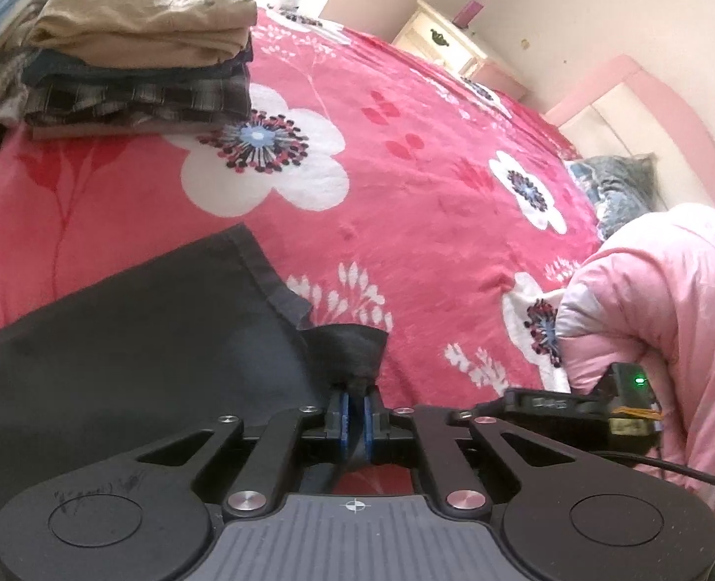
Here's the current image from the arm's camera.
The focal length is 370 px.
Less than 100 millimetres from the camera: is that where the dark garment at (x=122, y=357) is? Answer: No.
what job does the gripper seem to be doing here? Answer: It seems to be folding clothes on a bed.
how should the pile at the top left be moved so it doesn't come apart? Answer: support it from underneath, keep level
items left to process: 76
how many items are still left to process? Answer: There are 76 items left to process.
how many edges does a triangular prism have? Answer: nine edges
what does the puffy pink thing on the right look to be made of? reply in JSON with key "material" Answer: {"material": "padded fabric"}
